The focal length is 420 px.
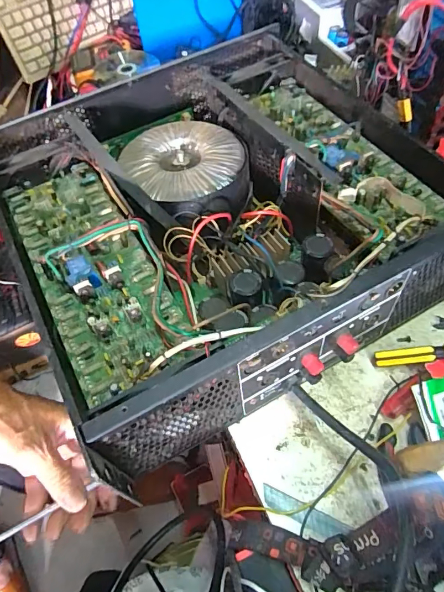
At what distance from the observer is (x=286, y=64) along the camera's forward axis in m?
0.591

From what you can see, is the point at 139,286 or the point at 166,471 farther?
the point at 166,471

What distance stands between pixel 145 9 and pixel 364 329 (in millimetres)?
700

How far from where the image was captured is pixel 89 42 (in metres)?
0.855

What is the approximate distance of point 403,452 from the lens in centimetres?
35.3

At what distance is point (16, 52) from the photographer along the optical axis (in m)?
0.812

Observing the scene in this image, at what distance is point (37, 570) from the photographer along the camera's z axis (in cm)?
88.3

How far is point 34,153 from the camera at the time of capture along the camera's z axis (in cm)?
52.1

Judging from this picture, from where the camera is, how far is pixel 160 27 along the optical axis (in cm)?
78.0

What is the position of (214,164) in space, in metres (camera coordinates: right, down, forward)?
(-0.009, -0.157, 0.517)

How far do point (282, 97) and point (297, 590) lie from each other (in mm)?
573

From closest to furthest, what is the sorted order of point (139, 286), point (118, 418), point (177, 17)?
point (118, 418), point (139, 286), point (177, 17)

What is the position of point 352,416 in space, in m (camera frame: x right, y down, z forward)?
(0.136, 0.126, 0.425)

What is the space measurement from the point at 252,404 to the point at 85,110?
17.60 inches

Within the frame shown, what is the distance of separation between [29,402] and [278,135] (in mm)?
378

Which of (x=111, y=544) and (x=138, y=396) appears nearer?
(x=138, y=396)

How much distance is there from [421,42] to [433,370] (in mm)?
366

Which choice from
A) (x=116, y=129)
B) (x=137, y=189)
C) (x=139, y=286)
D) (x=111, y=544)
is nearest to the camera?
(x=139, y=286)

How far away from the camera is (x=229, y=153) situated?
530 mm

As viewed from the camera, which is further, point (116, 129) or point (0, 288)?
point (0, 288)

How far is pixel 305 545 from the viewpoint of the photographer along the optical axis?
34.8cm

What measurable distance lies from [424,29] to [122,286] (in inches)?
16.97

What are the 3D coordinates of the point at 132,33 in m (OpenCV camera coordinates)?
(-0.176, -0.517, 0.869)
